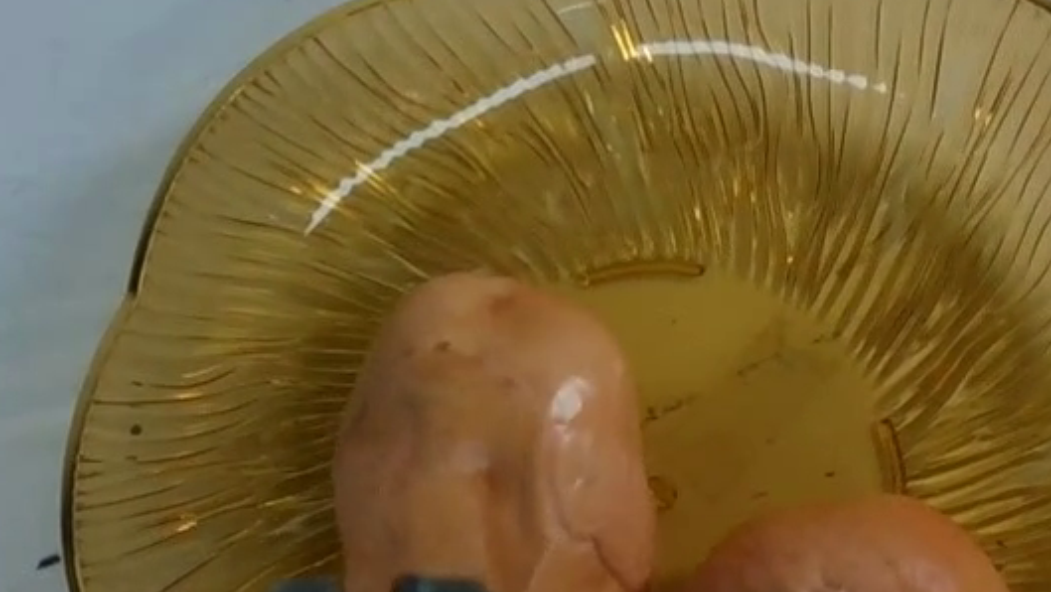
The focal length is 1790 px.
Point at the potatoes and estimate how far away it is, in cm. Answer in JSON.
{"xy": [491, 475], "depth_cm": 33.9}
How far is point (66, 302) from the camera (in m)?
0.431
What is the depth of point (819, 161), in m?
0.388
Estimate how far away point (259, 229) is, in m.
0.388
